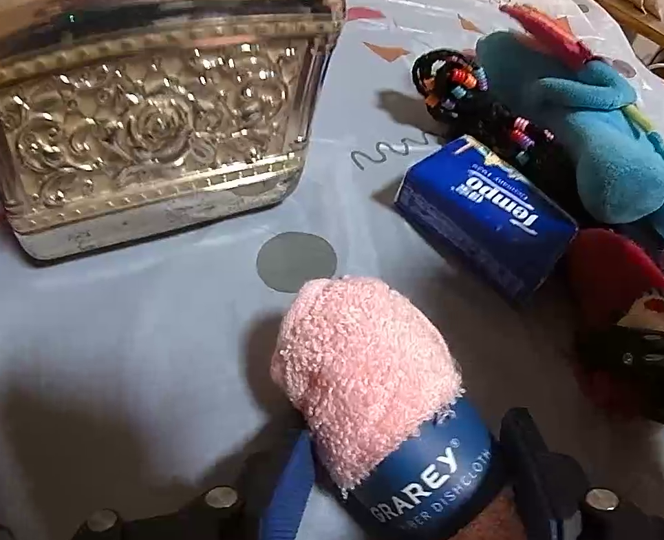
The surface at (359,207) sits 0.186 m from the camera.
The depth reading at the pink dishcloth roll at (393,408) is 0.095 m.
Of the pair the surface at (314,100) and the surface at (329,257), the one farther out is the surface at (329,257).
